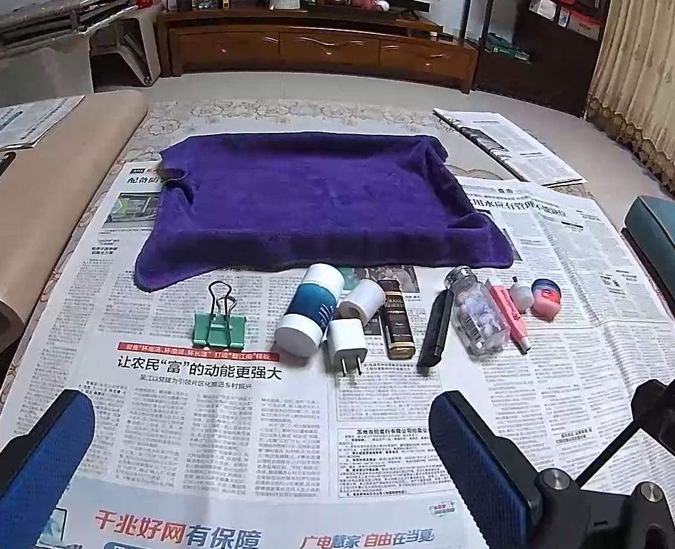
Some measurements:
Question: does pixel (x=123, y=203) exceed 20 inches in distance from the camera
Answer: no

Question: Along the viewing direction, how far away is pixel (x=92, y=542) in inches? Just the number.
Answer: 7.1

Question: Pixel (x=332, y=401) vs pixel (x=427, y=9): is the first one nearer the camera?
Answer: yes

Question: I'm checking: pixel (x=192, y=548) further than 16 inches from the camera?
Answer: no

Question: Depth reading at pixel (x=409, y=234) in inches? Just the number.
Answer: 15.1

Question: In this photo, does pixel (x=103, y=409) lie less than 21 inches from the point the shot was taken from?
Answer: yes

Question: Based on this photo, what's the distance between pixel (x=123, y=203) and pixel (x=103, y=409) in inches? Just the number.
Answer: 10.6

